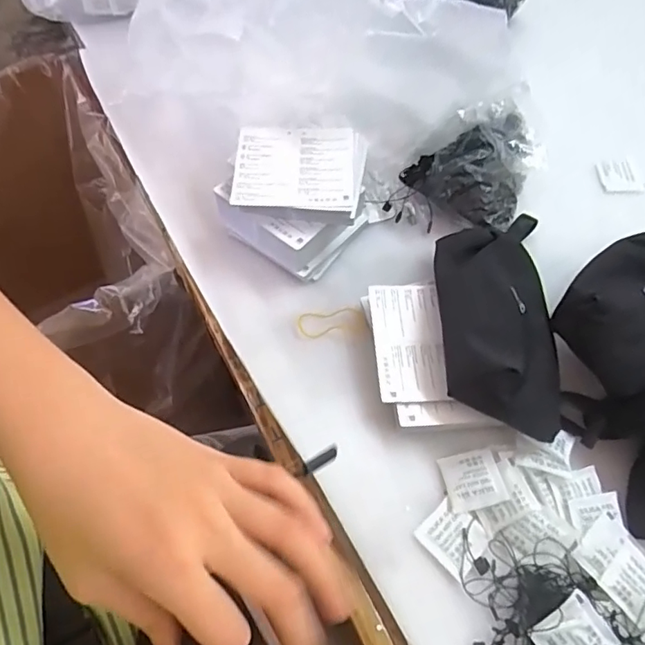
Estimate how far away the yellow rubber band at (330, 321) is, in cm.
44.4
